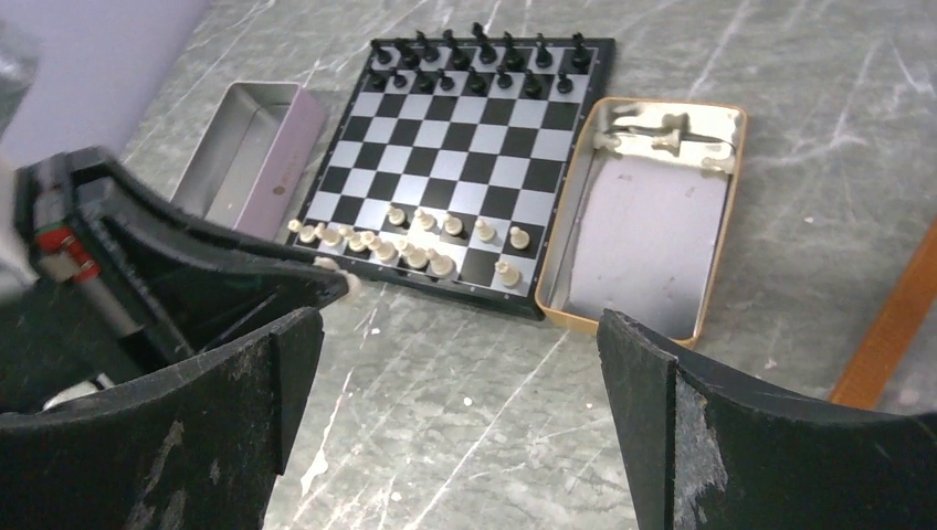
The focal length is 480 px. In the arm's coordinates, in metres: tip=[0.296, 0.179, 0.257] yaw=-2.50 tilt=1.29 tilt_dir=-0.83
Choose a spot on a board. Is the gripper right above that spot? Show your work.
Board: pixel (456, 151)
Going straight down, the gripper lands at: (571, 410)
Offset right in the picture ≈ -0.090 m
Offset up in the picture ≈ 0.245 m
Picture right, in the arm's axes = (cos(yaw), sin(yaw)) = (cos(-2.50), sin(-2.50)) = (-0.801, -0.598)
Picture up, in the arm's axes = (-sin(yaw), cos(yaw)) = (0.598, -0.801)
Move = offset right · picture right + offset up · picture up = -0.090 · (-0.801, -0.598) + 0.245 · (0.598, -0.801) = (0.219, -0.142) m
Goal = tip + move = (0.296, 0.179) + (0.219, -0.142) = (0.515, 0.037) m
Length of the move = √(0.219² + (-0.142)²) = 0.261 m
Lined up (within 0.02 m)? 0.261 ≥ 0.02, so no
